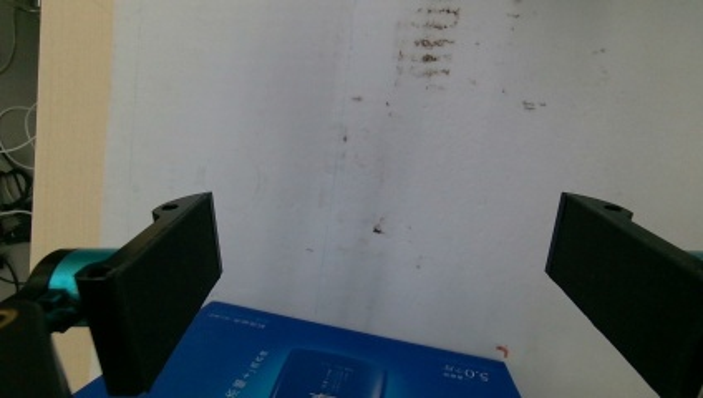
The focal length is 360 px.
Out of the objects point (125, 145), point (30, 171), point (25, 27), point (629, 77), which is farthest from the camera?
point (30, 171)

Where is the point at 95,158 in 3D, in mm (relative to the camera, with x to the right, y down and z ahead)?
(-236, -37, 329)

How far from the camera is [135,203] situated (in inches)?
12.33

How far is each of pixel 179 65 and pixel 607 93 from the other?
0.328 m

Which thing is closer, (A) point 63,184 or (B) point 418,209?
(B) point 418,209

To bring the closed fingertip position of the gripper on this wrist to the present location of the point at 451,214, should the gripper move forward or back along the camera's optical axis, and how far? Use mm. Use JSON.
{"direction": "forward", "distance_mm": 162}

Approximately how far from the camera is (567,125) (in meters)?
0.259

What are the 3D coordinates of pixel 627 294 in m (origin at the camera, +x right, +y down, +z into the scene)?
(0.059, 0.020, 0.076)

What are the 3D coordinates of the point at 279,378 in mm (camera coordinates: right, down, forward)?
(-44, 110, 219)

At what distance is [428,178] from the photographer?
10.84 inches

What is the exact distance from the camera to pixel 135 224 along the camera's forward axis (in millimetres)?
315

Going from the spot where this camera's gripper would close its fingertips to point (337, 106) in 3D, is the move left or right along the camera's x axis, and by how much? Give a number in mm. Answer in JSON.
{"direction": "left", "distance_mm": 21}

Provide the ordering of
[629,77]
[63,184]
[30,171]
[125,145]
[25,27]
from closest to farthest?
[629,77] → [125,145] → [63,184] → [25,27] → [30,171]

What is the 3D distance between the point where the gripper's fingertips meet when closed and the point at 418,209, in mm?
170

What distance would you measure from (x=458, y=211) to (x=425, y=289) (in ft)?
0.218

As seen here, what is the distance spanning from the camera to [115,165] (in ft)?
1.026

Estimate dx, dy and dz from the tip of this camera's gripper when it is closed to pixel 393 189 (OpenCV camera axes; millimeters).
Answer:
(23, -15, 166)

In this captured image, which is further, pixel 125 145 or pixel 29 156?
pixel 29 156

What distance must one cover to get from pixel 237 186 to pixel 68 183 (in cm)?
17.7

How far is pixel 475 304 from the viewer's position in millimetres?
279

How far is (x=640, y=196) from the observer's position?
25.6 centimetres

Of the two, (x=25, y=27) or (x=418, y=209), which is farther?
(x=25, y=27)

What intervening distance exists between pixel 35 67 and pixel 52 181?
1044 millimetres

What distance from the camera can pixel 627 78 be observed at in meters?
0.251

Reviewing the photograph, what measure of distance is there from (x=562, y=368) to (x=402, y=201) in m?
0.179

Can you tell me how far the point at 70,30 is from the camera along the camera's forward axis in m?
0.320

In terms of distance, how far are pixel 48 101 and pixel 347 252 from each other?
1.021 feet
